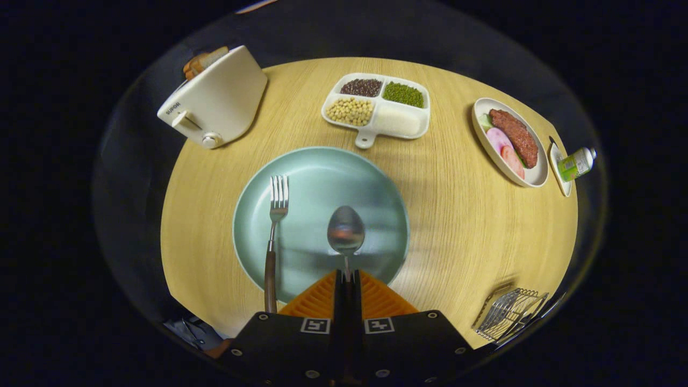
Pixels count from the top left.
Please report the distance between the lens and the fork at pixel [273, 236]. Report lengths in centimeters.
19.5

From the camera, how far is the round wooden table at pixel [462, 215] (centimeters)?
19.5

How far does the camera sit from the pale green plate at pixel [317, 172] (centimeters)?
21.3

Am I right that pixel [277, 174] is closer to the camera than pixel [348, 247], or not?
No.

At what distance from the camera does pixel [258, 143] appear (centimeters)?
24.7

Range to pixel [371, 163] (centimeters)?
18.8

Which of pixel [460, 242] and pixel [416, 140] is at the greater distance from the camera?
pixel [416, 140]

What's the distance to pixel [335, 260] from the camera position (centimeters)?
19.1

